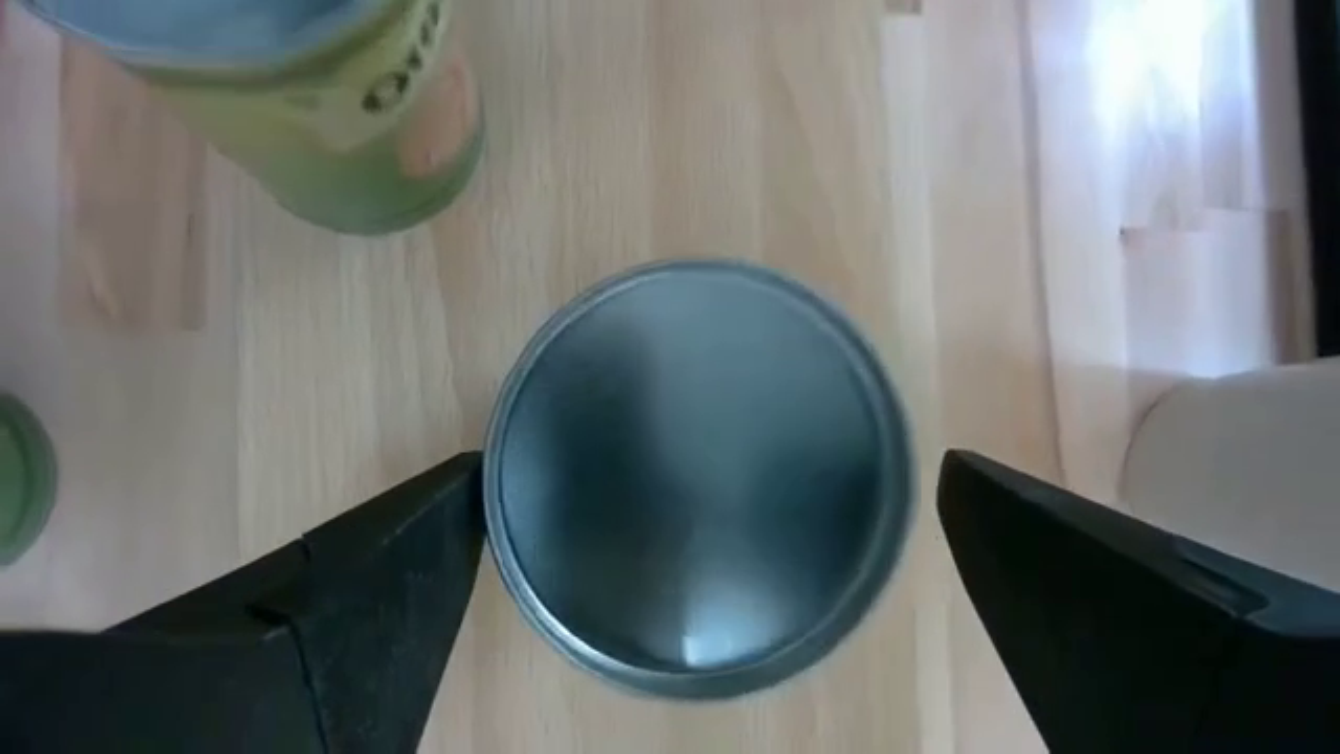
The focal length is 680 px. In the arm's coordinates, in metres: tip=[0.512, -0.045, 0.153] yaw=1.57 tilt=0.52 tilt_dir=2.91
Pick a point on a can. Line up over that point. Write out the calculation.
Can: at (323, 84)
Where the gripper would land: (732, 488)
Gap right in the image ≈ -0.067 m
Gap up in the image ≈ 0.066 m
Image right, in the arm's axes = (cos(yaw), sin(yaw)) = (cos(1.57), sin(1.57)) = (0.001, 1.000)
Image up, in the arm's axes = (-sin(yaw), cos(yaw)) = (-1.000, 0.001)
Move = gap right × image right + gap up × image up = -0.067 × (0.001, 1.000) + 0.066 × (-1.000, 0.001) = (-0.066, -0.067) m
Goal = tip + move = (0.512, -0.045) + (-0.066, -0.067) = (0.446, -0.112) m
Length of the move = √((-0.066)² + (-0.067)²) = 0.094 m
Lined up to begin with (within 0.02 m)? 0.094 ≥ 0.02, so no
